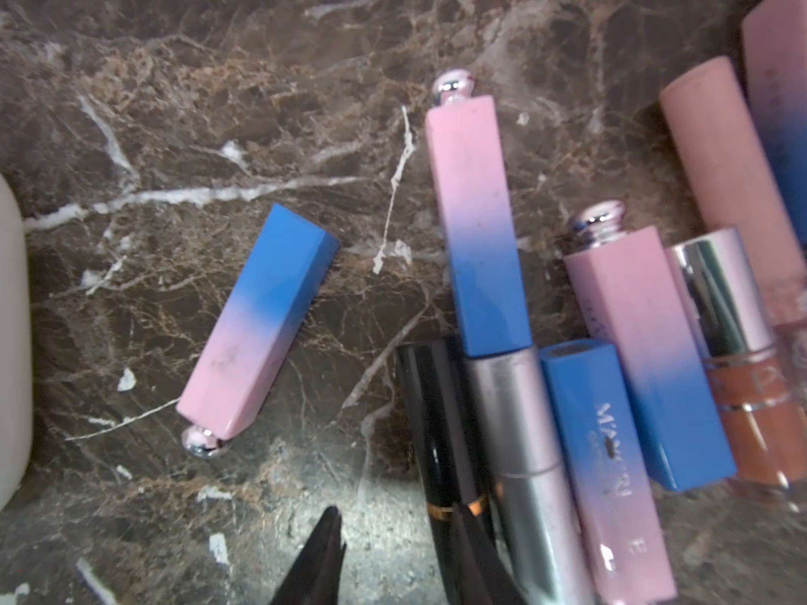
### Which way and how far, horizontally and vertically, to line the fingers up with the silver tube at <537, 511> in centimetres? A rough figure will do.
4 right / 1 down

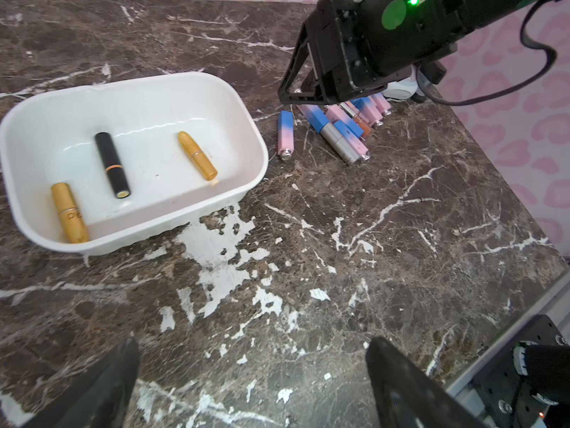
### Which way and how far, horizontally and vertically, to line the fingers up with the white storage box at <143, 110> in centimetres? A rough figure will do.
14 left / 6 up

